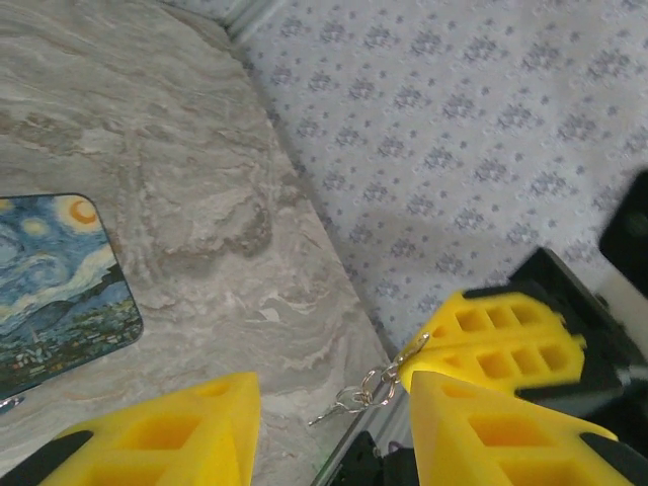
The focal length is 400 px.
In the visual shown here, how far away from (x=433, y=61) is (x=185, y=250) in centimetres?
48.9

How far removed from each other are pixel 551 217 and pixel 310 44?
518 mm

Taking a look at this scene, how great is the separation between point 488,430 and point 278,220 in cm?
58.2

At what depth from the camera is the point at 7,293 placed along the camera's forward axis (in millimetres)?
254

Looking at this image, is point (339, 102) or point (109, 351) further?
point (339, 102)

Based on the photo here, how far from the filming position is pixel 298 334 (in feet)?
1.87

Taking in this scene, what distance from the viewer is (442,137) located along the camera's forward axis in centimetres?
66.4

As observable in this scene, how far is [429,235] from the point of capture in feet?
2.33

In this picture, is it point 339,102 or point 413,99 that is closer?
point 413,99

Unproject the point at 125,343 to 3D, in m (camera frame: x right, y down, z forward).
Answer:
(-0.155, 0.076, 0.300)

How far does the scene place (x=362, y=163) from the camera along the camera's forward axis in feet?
2.43

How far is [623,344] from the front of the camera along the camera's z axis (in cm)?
15.0

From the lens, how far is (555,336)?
146 millimetres

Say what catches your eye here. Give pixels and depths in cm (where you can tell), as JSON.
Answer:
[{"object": "mat", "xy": [57, 284], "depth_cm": 27.9}, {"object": "small silvery key ring", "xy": [368, 390]}]

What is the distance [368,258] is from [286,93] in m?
0.36

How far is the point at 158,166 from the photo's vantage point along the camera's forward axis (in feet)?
1.60

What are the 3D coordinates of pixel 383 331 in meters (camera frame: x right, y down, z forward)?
(0.108, 0.175, 0.793)

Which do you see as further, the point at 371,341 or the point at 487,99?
the point at 371,341
